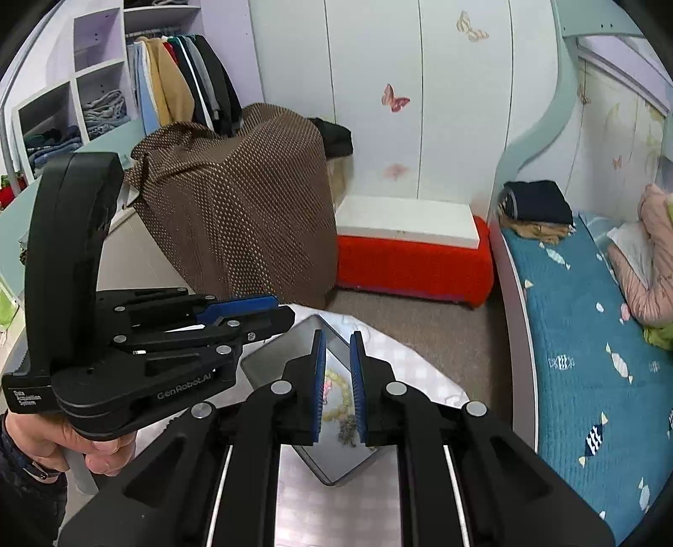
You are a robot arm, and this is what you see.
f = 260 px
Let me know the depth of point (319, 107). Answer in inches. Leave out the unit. 40.7
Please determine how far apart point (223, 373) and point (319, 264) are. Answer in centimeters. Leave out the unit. 88.9
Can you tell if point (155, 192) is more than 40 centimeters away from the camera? Yes
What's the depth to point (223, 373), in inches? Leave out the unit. 3.9
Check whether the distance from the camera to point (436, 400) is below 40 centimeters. Yes
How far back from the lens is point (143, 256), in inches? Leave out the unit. 29.1
